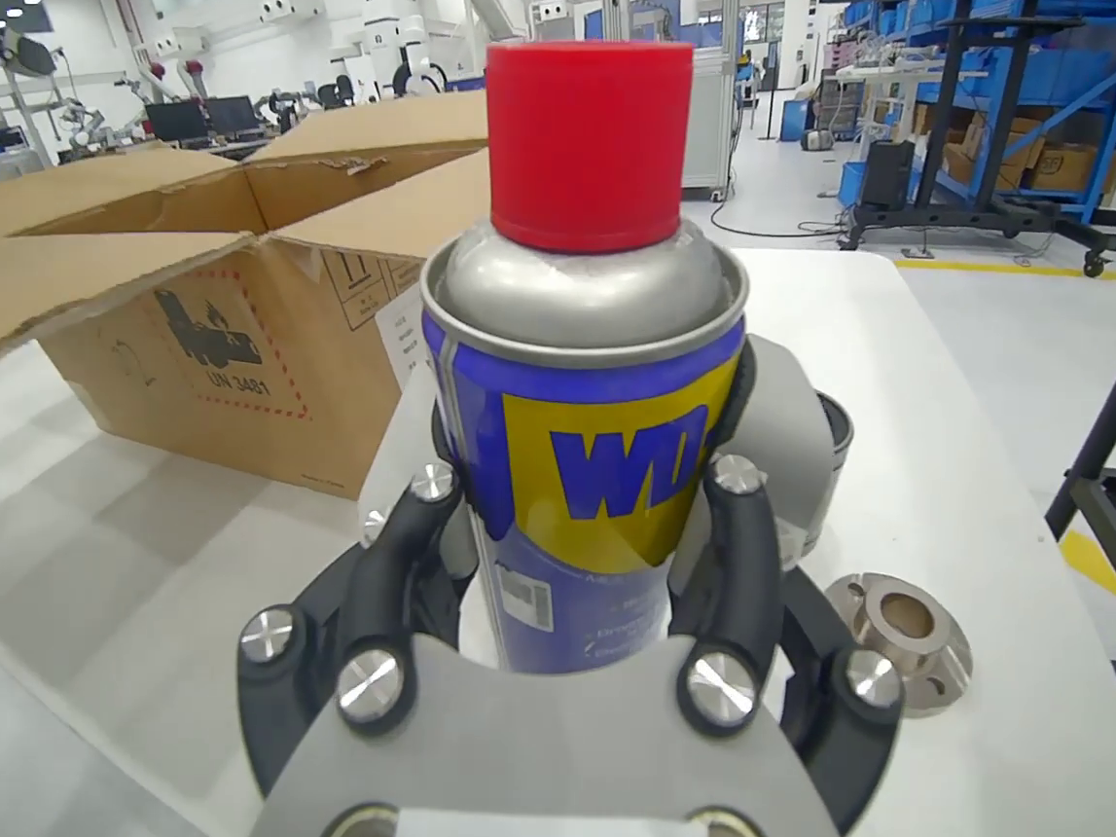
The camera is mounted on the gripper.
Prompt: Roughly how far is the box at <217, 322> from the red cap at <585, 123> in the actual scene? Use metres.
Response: From the box at <217, 322> to the red cap at <585, 123> it is 0.235 m.

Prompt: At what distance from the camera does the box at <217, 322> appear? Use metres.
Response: The z-distance from the camera to the box at <217, 322> is 0.226 m.

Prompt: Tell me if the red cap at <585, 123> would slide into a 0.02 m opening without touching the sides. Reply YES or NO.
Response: NO

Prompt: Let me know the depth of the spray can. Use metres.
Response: The distance from the camera to the spray can comes out to 0.072 m.

